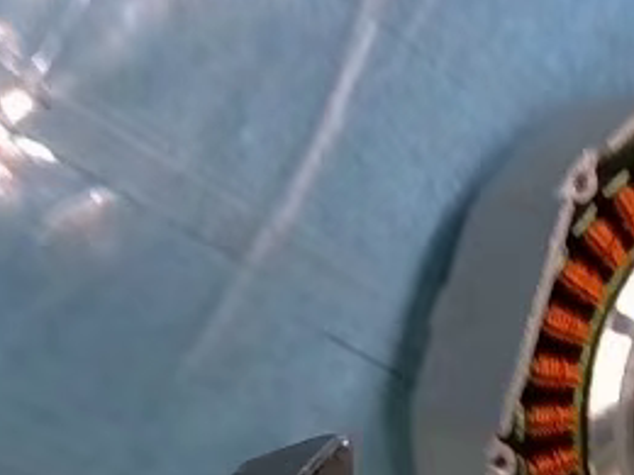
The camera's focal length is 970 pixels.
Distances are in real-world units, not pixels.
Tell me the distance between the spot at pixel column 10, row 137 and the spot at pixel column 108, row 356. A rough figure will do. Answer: 3 centimeters.
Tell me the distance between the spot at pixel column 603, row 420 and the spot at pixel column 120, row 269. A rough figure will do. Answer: 7 centimeters.
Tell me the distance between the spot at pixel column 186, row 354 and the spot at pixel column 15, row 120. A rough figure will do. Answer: 4 centimeters.
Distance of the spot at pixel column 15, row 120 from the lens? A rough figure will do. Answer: 13 centimeters.
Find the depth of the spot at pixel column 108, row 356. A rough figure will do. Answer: 13 centimeters.
